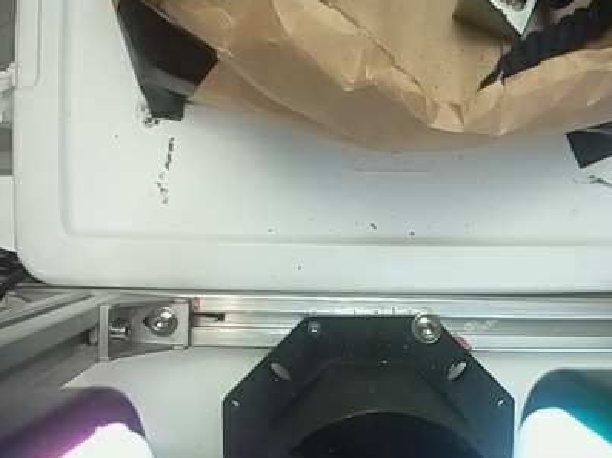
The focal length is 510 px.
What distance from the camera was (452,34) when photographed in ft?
0.925

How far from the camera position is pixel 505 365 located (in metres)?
0.283

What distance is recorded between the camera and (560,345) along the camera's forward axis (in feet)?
0.927

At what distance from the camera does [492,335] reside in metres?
0.283

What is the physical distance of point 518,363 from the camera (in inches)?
11.15

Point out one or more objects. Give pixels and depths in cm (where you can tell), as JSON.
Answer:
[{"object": "aluminium rail", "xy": [495, 323], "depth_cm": 28.4}, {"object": "white tray", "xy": [372, 195]}]
